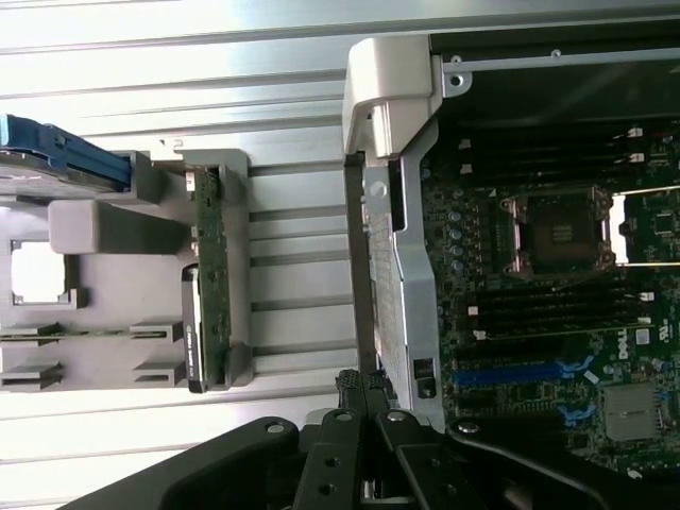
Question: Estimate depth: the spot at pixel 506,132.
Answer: Roughly 0.345 metres.

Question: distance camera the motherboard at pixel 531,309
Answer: Roughly 0.352 metres.

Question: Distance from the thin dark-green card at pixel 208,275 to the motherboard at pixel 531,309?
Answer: Roughly 0.263 metres.

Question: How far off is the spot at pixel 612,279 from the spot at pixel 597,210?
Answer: Roughly 0.061 metres.

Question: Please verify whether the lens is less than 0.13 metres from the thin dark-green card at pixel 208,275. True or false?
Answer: False.

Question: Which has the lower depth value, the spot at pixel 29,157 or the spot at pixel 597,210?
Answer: The spot at pixel 29,157.

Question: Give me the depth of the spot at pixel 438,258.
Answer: Roughly 0.354 metres.

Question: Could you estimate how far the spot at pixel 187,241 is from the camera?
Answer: Roughly 0.365 metres.

